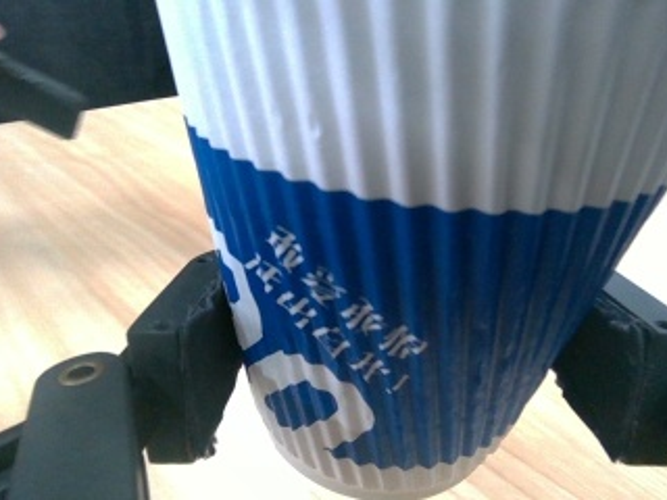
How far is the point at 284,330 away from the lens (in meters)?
0.06

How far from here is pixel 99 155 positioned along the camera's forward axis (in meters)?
0.39

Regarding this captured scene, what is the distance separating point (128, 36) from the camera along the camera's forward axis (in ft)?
3.79

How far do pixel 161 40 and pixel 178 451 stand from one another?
135.1 cm

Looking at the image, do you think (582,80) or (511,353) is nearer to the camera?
(582,80)

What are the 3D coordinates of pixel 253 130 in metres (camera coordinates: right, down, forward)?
(-0.008, -0.013, 0.048)

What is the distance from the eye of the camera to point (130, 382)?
6.5cm

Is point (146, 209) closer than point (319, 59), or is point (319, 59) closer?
point (319, 59)

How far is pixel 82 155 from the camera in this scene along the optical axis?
39.0 cm

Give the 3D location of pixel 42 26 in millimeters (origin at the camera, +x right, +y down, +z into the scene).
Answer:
(-656, -507, 1041)

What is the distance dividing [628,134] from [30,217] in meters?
0.35

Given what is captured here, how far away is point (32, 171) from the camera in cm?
36.1

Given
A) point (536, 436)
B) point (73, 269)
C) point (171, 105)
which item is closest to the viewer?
point (536, 436)

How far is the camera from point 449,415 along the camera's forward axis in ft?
0.22

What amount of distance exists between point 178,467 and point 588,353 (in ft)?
0.48

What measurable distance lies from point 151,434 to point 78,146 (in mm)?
409

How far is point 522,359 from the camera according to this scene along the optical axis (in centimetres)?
6.4

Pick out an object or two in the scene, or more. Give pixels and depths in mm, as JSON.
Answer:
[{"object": "blue-and-white ribbed cup", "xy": [411, 228], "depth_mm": 48}]
